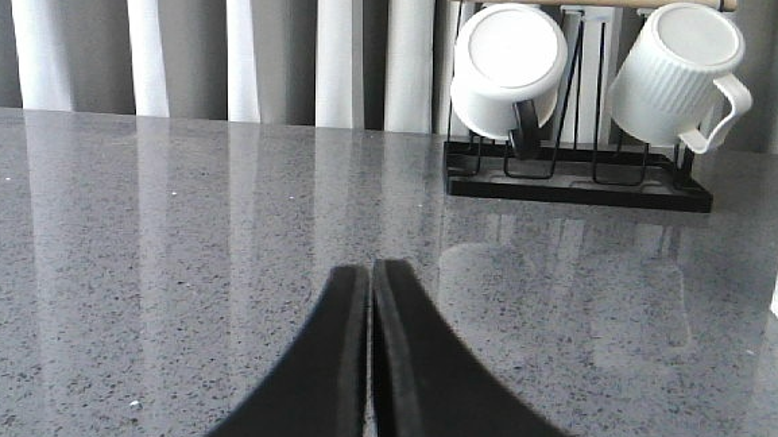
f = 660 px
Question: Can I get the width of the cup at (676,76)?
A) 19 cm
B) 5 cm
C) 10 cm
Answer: C)

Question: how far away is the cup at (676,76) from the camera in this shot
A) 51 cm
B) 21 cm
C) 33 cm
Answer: A)

